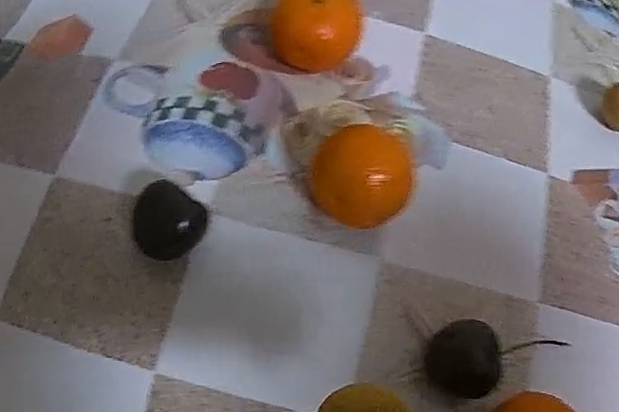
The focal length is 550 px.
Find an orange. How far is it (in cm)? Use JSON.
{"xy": [363, 176], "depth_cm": 18.3}
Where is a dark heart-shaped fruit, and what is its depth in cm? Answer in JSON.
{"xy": [168, 221], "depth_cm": 17.7}
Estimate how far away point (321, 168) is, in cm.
18.7
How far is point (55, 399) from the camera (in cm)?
16.9
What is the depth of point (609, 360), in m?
0.211
